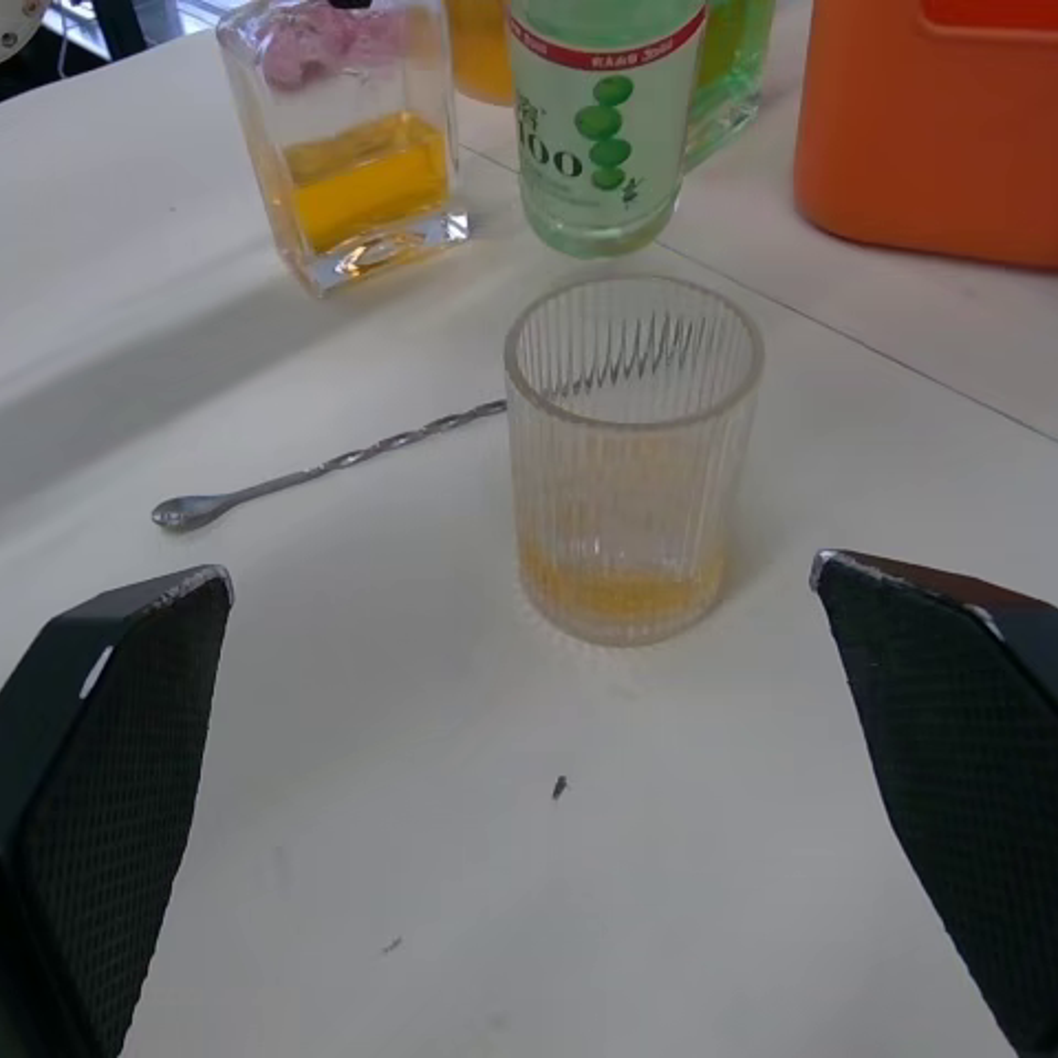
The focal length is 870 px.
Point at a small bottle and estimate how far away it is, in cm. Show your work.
Pixel: (340, 82)
Opposite edges: (252, 157), (452, 104)
Apparent span = √((452 − 252)² + (157 − 104)²) = 207 px
True span ≈ 9.6 cm
Distance from the camera = focal length × true span / apparent span = 870 × 9.6 / 207 = 40.3 cm
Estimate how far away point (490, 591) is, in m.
0.300
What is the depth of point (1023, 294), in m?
0.378
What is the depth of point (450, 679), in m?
0.278
